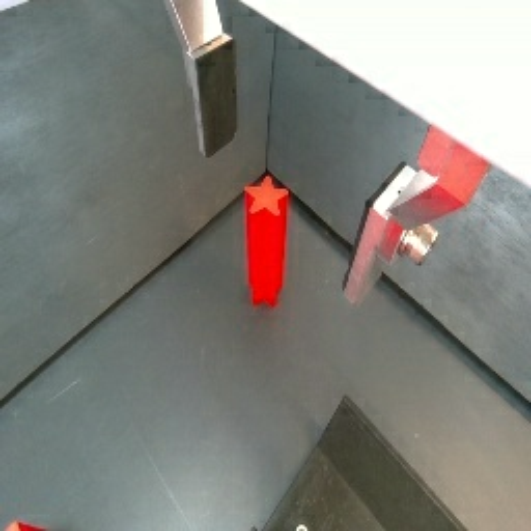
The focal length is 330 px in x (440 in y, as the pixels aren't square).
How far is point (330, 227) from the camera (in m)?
0.366
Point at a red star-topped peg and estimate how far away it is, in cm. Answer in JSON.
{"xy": [266, 241], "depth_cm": 27.2}
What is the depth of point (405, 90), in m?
0.071
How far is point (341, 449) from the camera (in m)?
0.252
